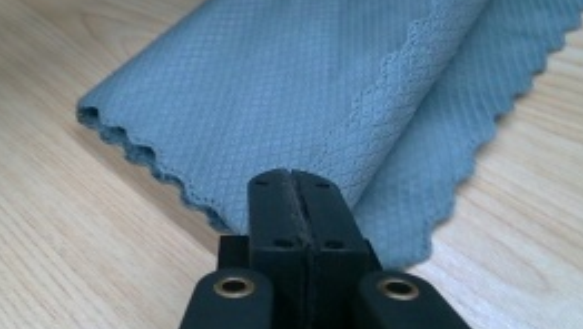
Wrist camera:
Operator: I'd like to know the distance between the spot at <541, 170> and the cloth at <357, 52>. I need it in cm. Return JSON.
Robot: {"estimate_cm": 6.8}
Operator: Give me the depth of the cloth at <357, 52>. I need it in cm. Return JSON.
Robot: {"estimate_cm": 16.9}
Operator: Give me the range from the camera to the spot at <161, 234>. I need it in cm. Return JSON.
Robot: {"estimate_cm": 13.3}
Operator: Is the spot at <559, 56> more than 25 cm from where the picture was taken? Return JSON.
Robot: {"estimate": false}
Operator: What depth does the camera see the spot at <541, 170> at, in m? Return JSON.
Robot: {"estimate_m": 0.139}
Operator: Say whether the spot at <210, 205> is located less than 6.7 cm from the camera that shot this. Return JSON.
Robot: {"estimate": false}
